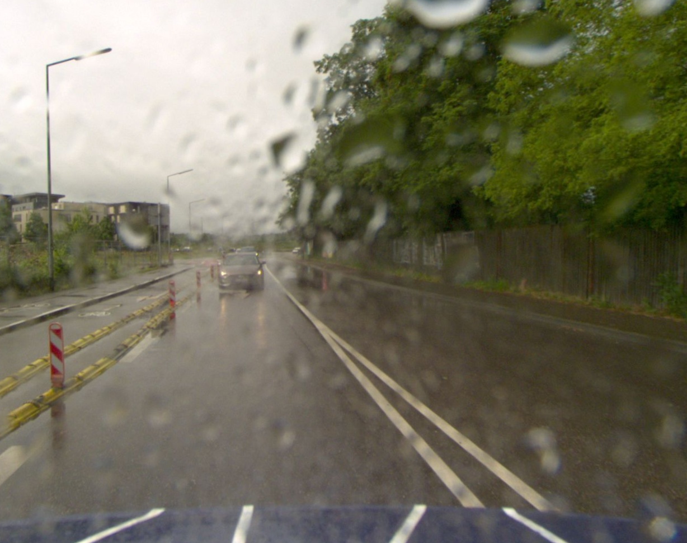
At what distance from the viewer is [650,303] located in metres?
12.6

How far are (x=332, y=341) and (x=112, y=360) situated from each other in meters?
3.82

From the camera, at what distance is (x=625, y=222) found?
12.6m

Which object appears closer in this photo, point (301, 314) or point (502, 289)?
point (301, 314)

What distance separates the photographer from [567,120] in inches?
503

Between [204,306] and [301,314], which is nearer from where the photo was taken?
[301,314]

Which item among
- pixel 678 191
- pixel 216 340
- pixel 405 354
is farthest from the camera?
pixel 678 191

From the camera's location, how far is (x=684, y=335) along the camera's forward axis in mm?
10591

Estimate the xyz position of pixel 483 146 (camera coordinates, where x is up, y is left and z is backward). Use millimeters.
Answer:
(4109, -4307, -17702)

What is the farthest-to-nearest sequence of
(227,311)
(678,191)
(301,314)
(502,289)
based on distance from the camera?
(502,289), (227,311), (301,314), (678,191)

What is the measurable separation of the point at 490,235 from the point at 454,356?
36.7 ft

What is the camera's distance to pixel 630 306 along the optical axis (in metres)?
13.3

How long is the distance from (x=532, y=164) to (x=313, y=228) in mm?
34306

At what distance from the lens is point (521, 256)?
17147mm

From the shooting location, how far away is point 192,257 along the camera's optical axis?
7283 centimetres

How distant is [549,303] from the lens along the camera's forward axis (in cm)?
1508

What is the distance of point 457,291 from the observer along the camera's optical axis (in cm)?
1853

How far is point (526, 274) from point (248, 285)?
957cm

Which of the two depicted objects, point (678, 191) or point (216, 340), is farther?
point (678, 191)

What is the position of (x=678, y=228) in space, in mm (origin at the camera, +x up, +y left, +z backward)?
(904, -6604, -11872)

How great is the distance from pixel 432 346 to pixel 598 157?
462 centimetres

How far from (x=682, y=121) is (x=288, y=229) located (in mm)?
54698

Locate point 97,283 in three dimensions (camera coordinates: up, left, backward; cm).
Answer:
(-58, 1141, -2175)
